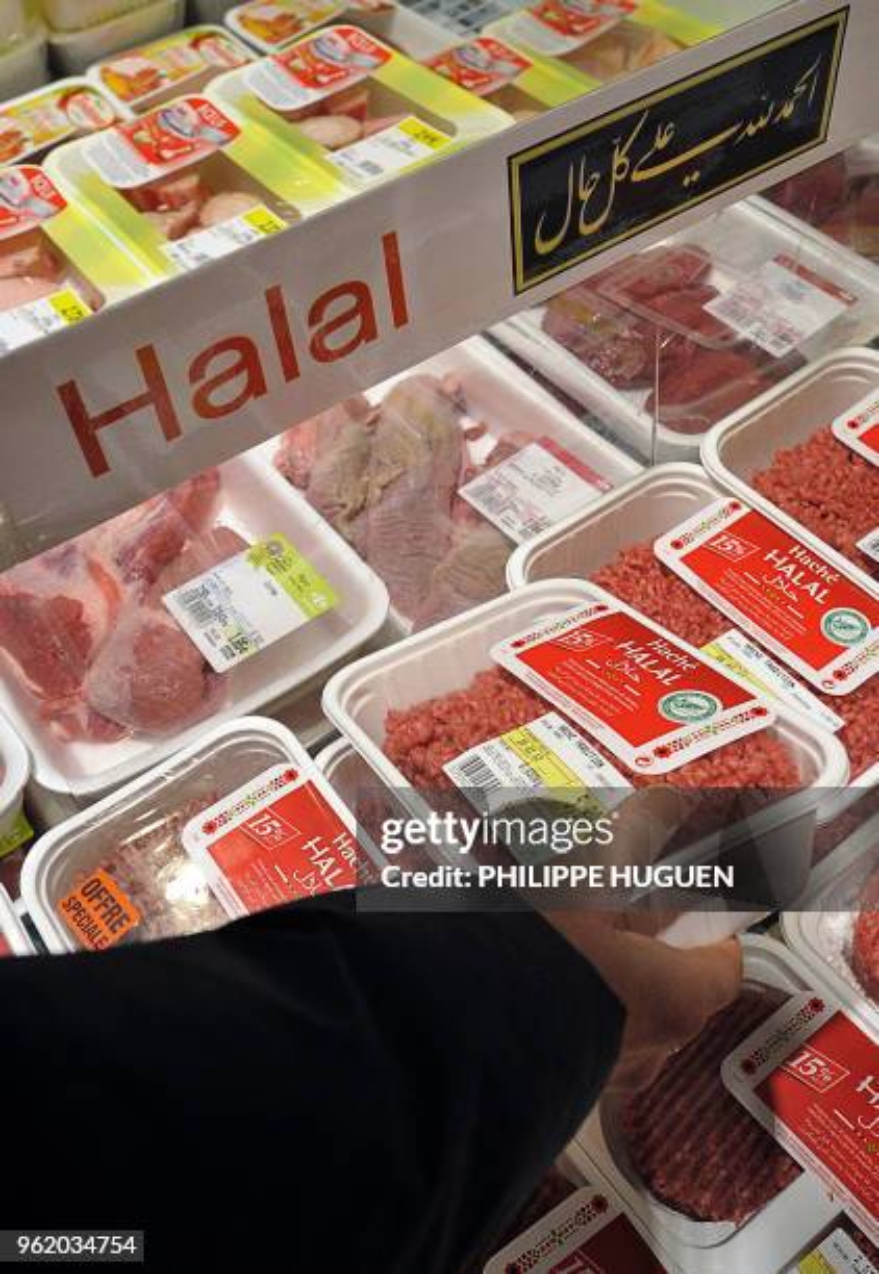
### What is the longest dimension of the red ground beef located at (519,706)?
169 mm

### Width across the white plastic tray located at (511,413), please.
150 mm

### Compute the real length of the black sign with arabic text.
143 mm

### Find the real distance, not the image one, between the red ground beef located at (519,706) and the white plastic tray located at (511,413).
274 mm

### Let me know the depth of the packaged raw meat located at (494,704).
781 mm

